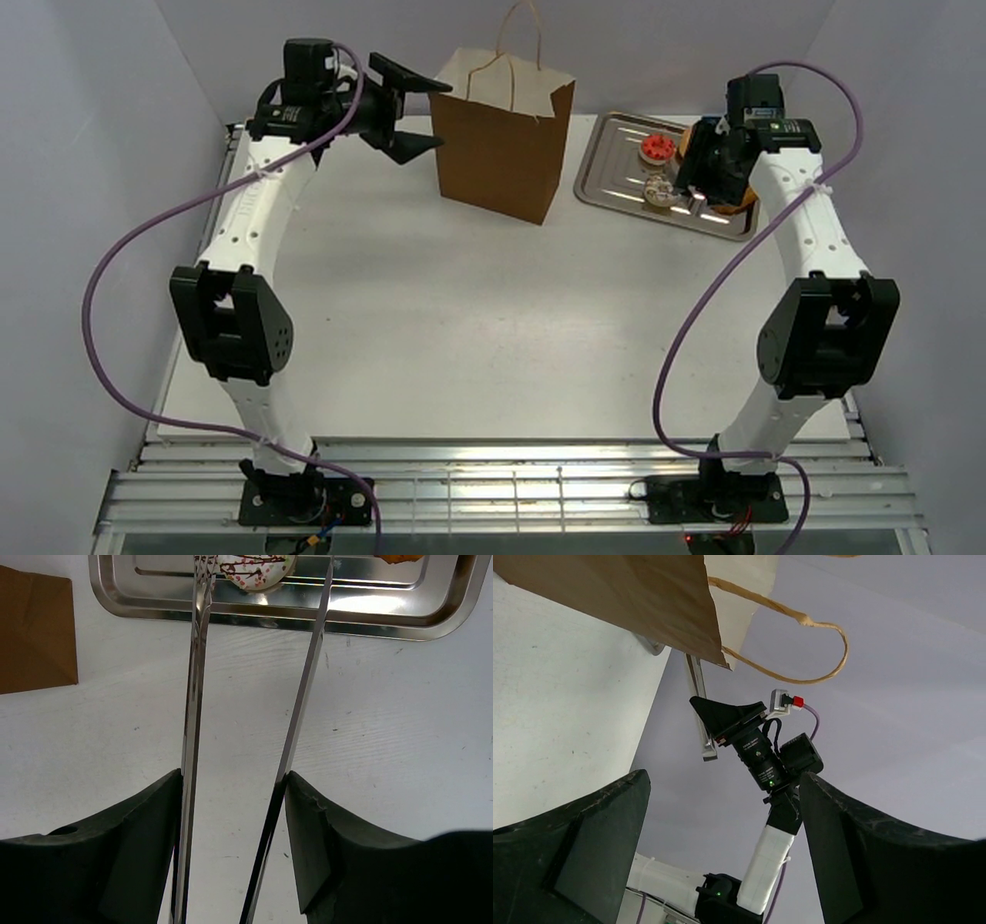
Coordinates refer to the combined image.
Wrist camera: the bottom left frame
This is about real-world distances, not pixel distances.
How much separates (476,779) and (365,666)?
15.7 cm

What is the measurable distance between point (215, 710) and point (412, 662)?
0.646 ft

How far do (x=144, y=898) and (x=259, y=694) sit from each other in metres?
0.243

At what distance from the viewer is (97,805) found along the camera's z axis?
0.404 metres

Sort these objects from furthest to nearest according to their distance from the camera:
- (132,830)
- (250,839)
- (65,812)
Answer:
(65,812) → (250,839) → (132,830)

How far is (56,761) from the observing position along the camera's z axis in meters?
0.395

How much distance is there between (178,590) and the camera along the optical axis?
0.294 m

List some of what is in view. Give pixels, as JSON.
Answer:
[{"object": "pale speckled round", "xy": [254, 566]}, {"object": "orange pastry", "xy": [400, 557]}]

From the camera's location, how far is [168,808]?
0.398 ft

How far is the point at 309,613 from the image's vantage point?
27.5 centimetres

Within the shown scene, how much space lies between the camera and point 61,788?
408mm

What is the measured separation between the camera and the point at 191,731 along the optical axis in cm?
34.1

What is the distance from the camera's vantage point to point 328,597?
269 mm

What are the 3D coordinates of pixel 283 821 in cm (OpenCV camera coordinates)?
(4.3, 9.2, 35.3)

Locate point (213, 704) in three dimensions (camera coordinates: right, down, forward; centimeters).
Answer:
(-3.5, -4.3, 32.5)

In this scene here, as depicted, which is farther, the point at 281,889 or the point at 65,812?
the point at 65,812

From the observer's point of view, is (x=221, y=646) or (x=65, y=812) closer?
(x=221, y=646)

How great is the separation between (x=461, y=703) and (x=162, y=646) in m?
0.298
